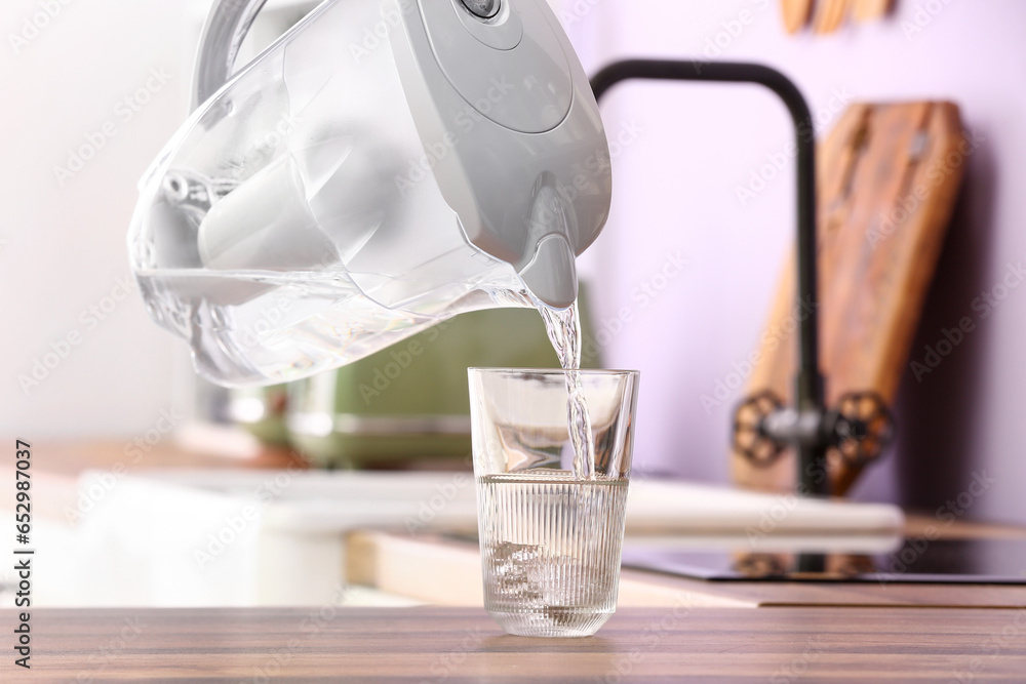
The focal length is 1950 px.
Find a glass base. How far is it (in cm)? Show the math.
Position in the image: (551, 622)
Endpoints: (492, 618), (607, 620)
Apparent size = sqrt((607 - 492)^2 + (620 - 618)^2) = 115 px
Physical size: about 5.5 cm
Depth = focal length * physical size / apparent size = 1950 * 5.5 / 115 = 93.3 cm
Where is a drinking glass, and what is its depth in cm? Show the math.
Position in the image: (549, 497)
Endpoints: (549, 370), (551, 635)
Apparent size = sqrt((551 - 549)^2 + (635 - 370)^2) = 265 px
Physical size: about 12.7 cm
Depth = focal length * physical size / apparent size = 1950 * 12.7 / 265 = 93.5 cm
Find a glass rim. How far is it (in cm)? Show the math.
Position in the image: (553, 370)
Endpoints: (467, 370), (639, 372)
Apparent size = sqrt((639 - 467)^2 + (372 - 370)^2) = 172 px
Physical size: about 8.2 cm
Depth = focal length * physical size / apparent size = 1950 * 8.2 / 172 = 93.0 cm
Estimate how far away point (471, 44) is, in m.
0.895
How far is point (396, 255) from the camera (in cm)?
91.6
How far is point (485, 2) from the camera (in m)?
0.914
